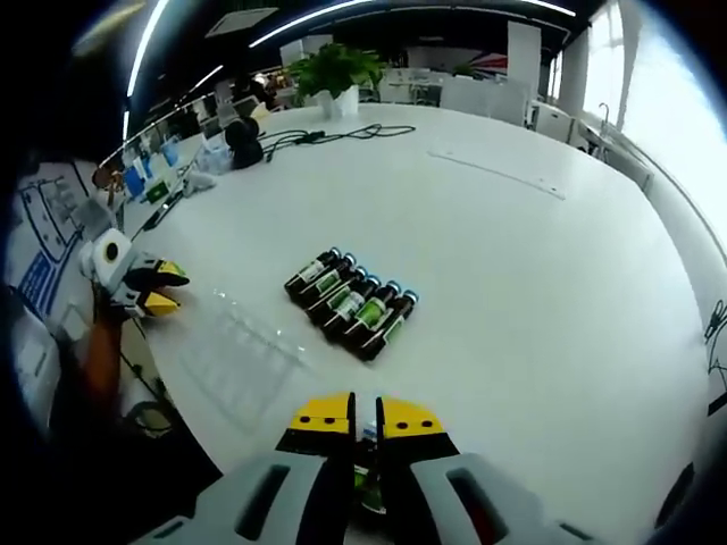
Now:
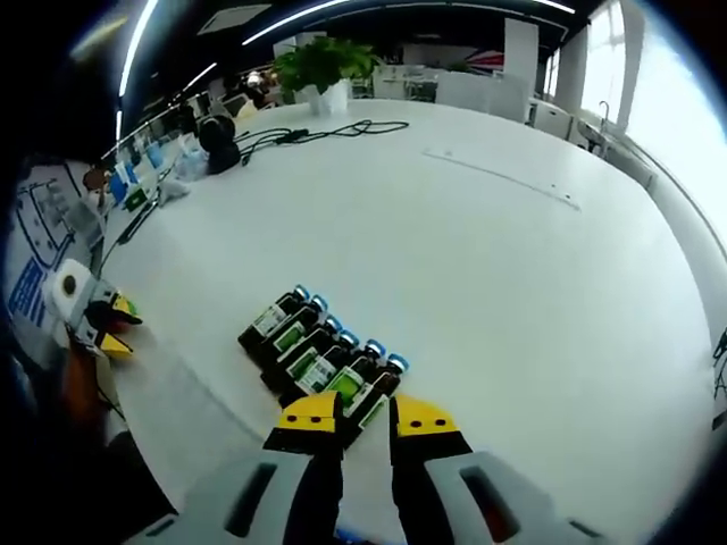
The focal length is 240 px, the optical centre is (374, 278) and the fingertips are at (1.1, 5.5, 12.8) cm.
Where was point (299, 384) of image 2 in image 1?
[337, 310]
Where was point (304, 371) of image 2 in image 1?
[341, 302]
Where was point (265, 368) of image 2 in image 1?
[308, 305]
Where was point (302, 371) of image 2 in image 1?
[339, 302]
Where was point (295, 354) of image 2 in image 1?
[333, 292]
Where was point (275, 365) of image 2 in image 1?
[317, 300]
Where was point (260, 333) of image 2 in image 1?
[304, 279]
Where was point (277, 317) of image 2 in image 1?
[317, 268]
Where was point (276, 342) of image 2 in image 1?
[318, 285]
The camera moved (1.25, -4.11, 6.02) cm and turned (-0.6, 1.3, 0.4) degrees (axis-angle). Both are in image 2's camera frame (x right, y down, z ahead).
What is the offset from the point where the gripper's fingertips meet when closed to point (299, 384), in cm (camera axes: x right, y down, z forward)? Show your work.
In image 1: (337, 310)
Lens distortion: too large to triangulate
Depth ≈ 13.5 cm
Right of the camera ≈ -4.7 cm
Down from the camera ≈ 6.6 cm
Offset = (right, down, depth) - fingertips = (-4.7, 6.6, 13.5) - (1.1, 5.5, 12.8) = (-5.8, 1.1, 0.7) cm
Between the fingers? no
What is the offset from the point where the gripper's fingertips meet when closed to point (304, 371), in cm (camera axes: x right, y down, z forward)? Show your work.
In image 1: (341, 302)
Lens distortion: too large to triangulate
Depth ≈ 14.3 cm
Right of the camera ≈ -4.5 cm
Down from the camera ≈ 6.0 cm
Offset = (right, down, depth) - fingertips = (-4.5, 6.0, 14.3) - (1.1, 5.5, 12.8) = (-5.6, 0.5, 1.5) cm
Between the fingers? no
